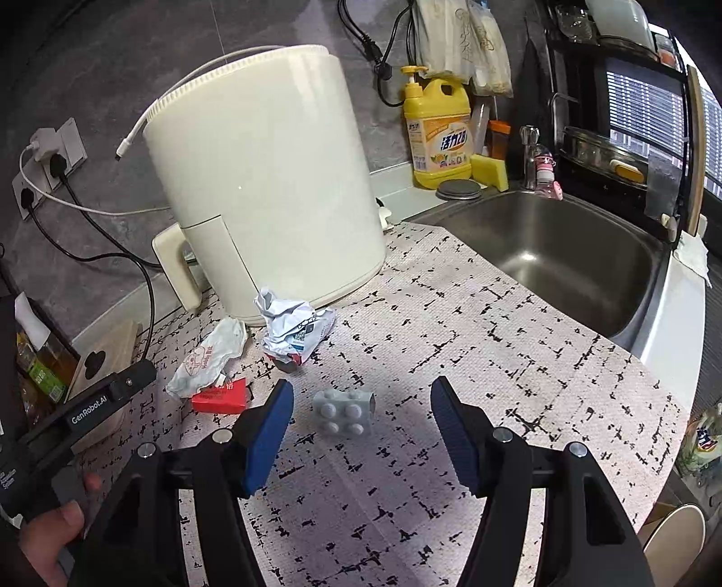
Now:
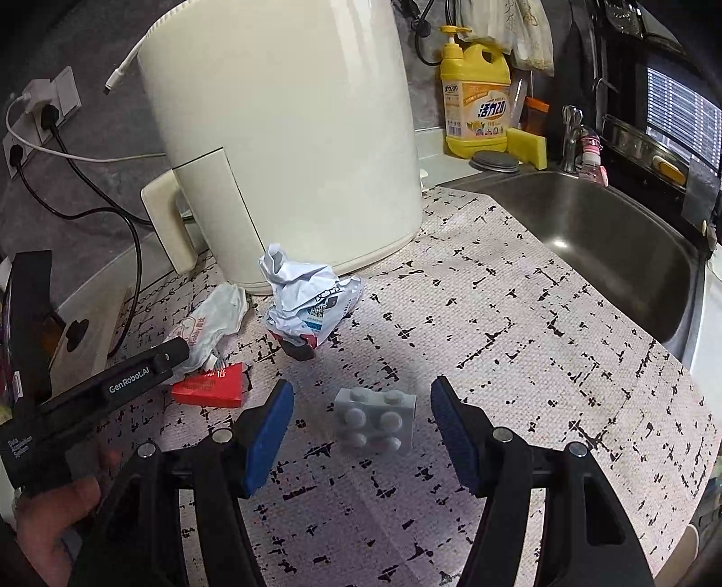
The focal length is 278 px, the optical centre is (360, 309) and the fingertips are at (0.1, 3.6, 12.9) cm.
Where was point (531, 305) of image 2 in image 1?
[474, 318]
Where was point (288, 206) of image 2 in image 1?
[273, 256]
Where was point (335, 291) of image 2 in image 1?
[312, 320]
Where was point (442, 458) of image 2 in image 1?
[397, 440]
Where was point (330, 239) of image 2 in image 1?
[308, 279]
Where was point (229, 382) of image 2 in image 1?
[236, 393]
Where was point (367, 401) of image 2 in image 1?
[335, 397]
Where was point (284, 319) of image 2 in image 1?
[275, 343]
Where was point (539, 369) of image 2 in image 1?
[479, 369]
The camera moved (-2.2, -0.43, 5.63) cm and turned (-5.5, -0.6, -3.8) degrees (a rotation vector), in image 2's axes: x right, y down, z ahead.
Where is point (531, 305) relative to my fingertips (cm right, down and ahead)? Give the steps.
In image 1: (474, 318)
Lens distortion: too large to triangulate
Depth ≈ 17.9 cm
Right of the camera ≈ 12.7 cm
Down from the camera ≈ -0.3 cm
Offset = (right, down, depth) − fingertips = (12.7, -0.3, 17.9) − (0.1, 3.6, 12.9) = (12.6, -3.9, 5.0) cm
Would closing now pinch that exact spot? no
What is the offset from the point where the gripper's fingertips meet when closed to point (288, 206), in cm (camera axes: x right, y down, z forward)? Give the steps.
In image 1: (273, 256)
Lens distortion: too large to triangulate
Depth ≈ 17.1 cm
Right of the camera ≈ -4.8 cm
Down from the camera ≈ -6.9 cm
Offset = (right, down, depth) − fingertips = (-4.8, -6.9, 17.1) − (0.1, 3.6, 12.9) = (-4.9, -10.5, 4.2) cm
Would closing now pinch that exact spot? no
